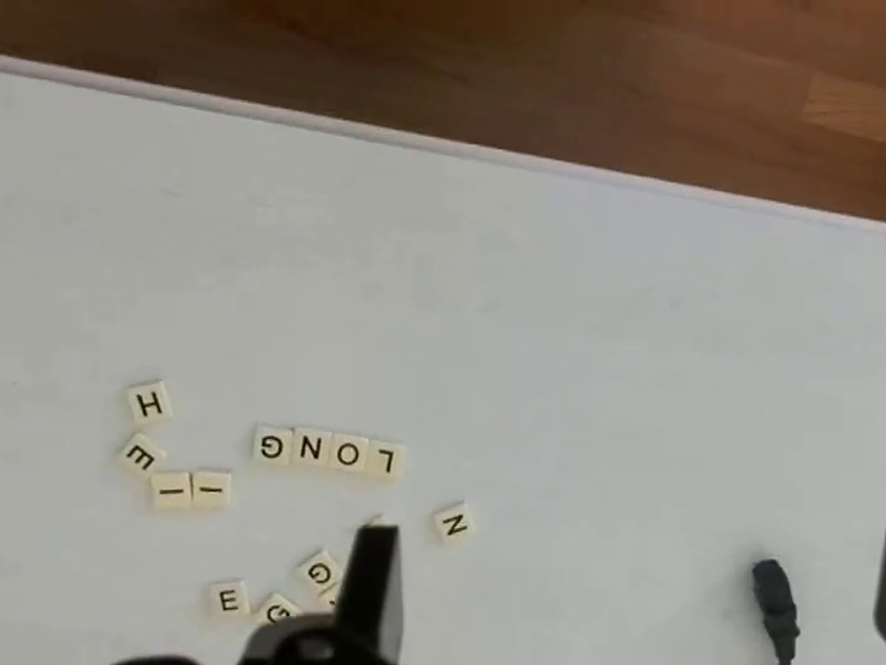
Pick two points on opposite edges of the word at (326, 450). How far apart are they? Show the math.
True size ~ 7.5 cm
Opposite edges: (255, 442), (403, 460)
Size in pixels = sqrt((403 - 255)**2 + (460 - 442)**2) = 149 px
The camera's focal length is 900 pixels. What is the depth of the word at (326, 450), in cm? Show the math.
Distance = focal length * true size / size in pixels = 900 * 7.5 / 149 = 45.3 cm
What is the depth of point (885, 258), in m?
0.464
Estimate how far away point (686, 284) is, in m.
0.455
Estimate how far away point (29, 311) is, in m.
0.422
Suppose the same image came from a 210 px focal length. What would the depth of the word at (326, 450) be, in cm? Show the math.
Distance = focal length * true size / size in pixels = 210 * 7.5 / 149 = 10.6 cm
